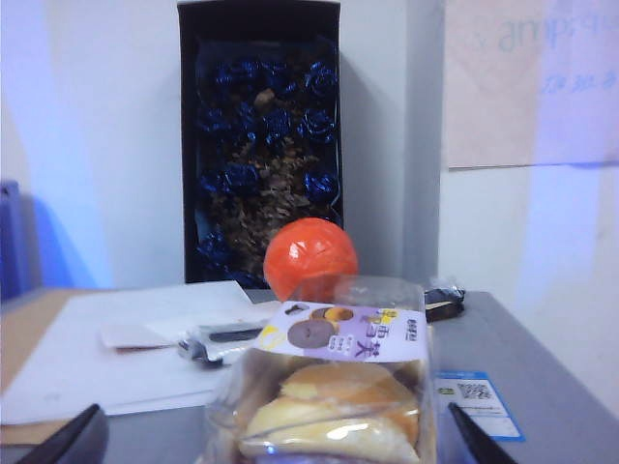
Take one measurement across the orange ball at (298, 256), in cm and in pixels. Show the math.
True span ≈ 7.5 cm
Edges: (263, 269), (349, 238)
Span in pixels = √((349 − 263)² + (269 − 238)²) = 91 px
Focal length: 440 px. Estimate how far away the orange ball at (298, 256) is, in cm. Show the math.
Depth = focal length × true span / span in pixels = 440 × 7.5 / 91 = 36.3 cm
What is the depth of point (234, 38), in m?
0.650
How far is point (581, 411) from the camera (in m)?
0.221
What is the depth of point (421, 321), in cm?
17.4
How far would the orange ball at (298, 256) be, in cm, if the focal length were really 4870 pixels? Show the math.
Depth = focal length × true span / span in pixels = 4870 × 7.5 / 91 = 401.4 cm
